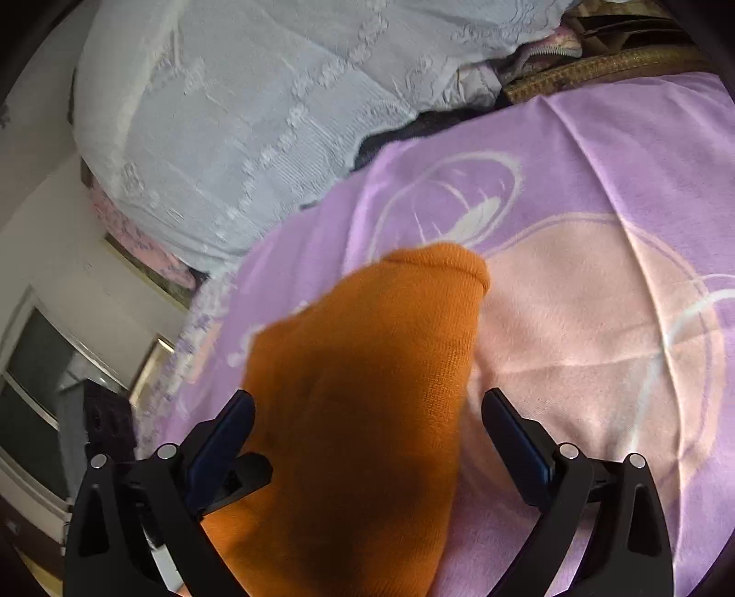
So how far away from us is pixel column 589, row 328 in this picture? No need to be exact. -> 4 inches.
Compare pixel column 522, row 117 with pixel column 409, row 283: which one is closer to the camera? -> Pixel column 409, row 283.
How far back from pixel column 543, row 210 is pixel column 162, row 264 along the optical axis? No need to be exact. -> 43 inches.
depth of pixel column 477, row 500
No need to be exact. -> 4 inches.
